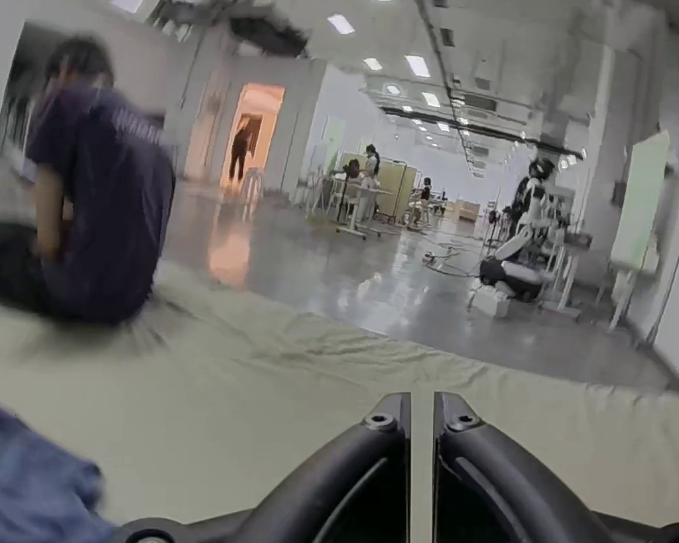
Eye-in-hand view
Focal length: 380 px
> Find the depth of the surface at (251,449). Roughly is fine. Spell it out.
fifty centimetres
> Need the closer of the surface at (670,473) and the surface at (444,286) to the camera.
the surface at (670,473)
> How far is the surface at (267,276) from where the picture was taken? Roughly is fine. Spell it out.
three hundred centimetres
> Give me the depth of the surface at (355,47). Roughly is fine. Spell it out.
six hundred thirty-eight centimetres
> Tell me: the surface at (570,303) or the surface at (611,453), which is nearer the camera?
the surface at (611,453)
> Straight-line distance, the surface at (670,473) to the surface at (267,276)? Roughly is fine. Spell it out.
two hundred eighty-one centimetres
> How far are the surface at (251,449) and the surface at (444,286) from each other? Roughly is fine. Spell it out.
three hundred fifty-four centimetres
